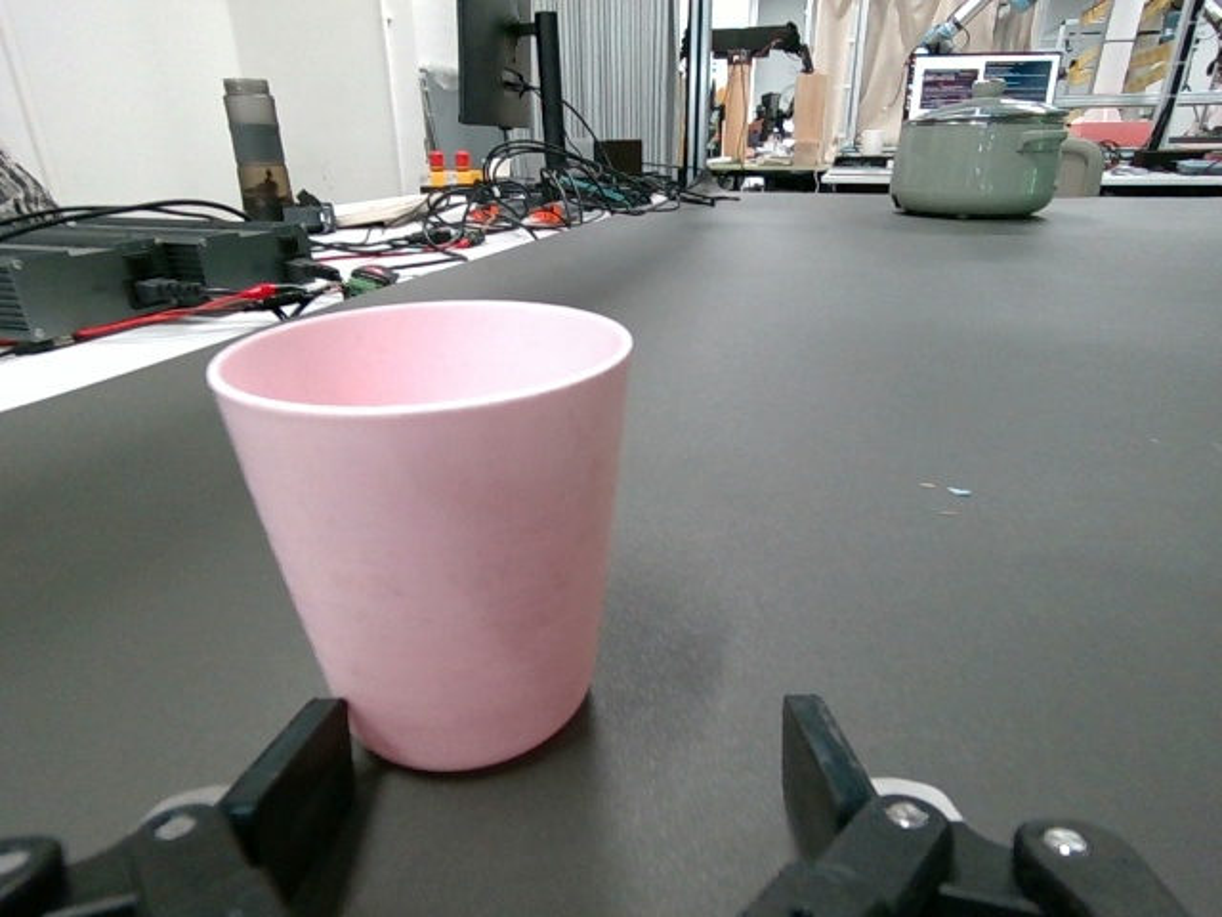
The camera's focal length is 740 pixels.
To grasp the pink cup, what opening width is needed? -> 2.3 in
How far apart are the pink cup at (426, 447) and the pot at (978, 157) in real space, point to point? -> 47.3 in
Guess the length of the pink cup. -> 3.7 in
